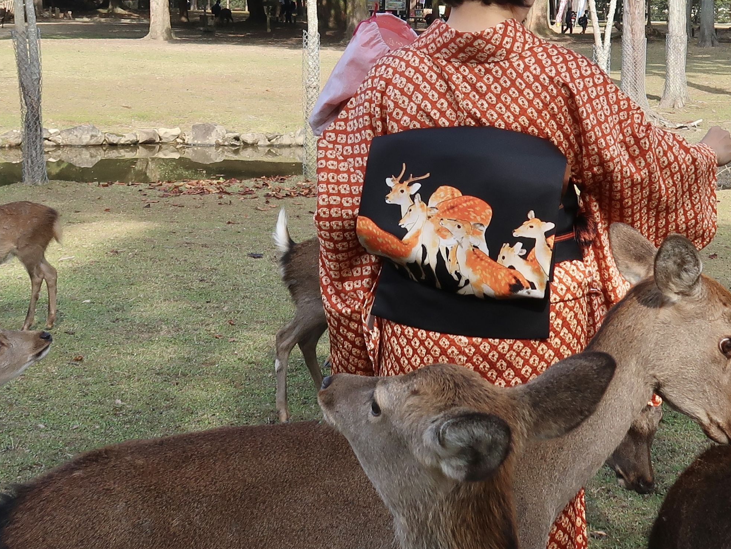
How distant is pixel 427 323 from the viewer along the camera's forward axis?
8.51 feet

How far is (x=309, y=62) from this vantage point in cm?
1430

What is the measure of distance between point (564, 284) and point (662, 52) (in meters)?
31.4

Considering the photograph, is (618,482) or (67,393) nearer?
(618,482)

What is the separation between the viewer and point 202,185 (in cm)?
1324

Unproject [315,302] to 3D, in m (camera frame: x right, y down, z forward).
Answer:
(-0.27, 0.15, 5.88)

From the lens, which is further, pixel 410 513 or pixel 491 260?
pixel 491 260

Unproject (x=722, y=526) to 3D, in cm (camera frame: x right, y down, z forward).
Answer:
(93, 65, 282)

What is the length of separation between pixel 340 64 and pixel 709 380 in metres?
1.42

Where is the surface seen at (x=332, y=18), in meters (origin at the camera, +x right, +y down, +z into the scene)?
(-1.17, -9.23, 39.82)

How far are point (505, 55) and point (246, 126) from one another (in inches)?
683

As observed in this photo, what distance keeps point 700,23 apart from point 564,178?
33598 mm

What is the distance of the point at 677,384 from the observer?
2.71m

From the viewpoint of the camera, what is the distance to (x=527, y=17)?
8.77 ft

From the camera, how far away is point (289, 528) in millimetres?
2480

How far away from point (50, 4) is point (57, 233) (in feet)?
162

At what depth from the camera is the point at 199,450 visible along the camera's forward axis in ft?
8.38

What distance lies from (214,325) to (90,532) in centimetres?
471

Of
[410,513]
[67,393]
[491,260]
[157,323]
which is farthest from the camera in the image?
[157,323]

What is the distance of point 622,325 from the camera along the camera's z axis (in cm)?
267

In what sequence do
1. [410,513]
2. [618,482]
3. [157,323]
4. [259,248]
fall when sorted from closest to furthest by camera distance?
[410,513] < [618,482] < [157,323] < [259,248]

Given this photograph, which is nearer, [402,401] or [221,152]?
[402,401]

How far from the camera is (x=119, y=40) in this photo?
34779mm
